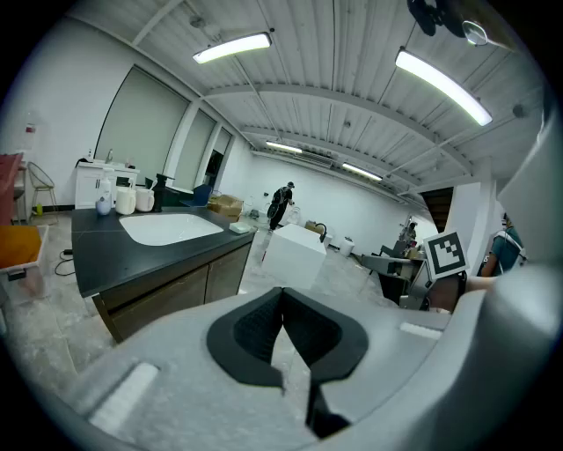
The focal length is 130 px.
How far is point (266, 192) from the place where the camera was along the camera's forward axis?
16.401ft

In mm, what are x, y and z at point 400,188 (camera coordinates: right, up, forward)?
(3878, 1155, 3340)

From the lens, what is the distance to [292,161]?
451.2cm

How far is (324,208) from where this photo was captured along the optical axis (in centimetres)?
458.0

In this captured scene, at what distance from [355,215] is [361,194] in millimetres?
793

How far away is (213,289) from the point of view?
1.805ft

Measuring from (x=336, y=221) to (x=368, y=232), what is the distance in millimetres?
1246

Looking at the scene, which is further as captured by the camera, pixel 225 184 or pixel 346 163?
pixel 225 184

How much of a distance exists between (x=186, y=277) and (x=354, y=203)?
4989 mm

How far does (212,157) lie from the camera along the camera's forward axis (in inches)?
140.43

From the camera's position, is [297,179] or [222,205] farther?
[297,179]

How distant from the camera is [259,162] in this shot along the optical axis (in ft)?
16.339

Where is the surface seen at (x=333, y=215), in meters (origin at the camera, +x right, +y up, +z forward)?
(1.890, 0.298, 4.515)

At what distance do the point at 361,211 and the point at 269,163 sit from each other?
3.892m

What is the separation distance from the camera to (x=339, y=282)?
219.1cm

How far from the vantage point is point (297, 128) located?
9.776ft

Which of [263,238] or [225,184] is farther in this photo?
[225,184]

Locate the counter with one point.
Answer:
(106, 255)
